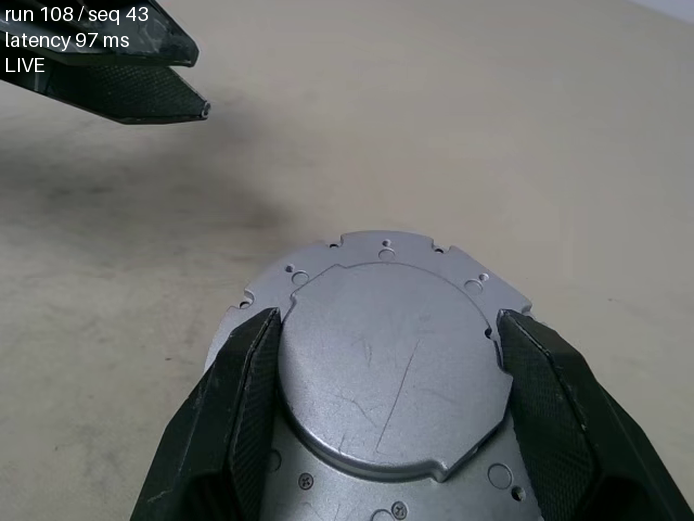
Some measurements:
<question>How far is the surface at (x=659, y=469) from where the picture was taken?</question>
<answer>6.2 centimeters.</answer>
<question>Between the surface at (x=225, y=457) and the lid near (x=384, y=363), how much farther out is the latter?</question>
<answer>3.4 centimeters.</answer>
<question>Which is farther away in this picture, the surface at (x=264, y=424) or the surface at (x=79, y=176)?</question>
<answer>The surface at (x=79, y=176).</answer>
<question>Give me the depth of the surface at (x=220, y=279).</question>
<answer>15.4 centimeters.</answer>
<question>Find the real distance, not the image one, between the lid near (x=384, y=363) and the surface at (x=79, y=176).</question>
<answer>16.1 centimeters.</answer>
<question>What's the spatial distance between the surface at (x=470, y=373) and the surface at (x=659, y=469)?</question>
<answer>3.7 centimeters.</answer>
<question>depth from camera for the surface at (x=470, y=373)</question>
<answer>9.4 centimeters.</answer>
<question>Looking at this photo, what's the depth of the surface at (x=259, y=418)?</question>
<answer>7.9 centimeters.</answer>
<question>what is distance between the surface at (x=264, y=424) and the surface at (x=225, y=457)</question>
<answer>2.0 centimeters.</answer>
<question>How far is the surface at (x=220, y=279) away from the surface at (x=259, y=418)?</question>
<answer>8.3 centimeters.</answer>
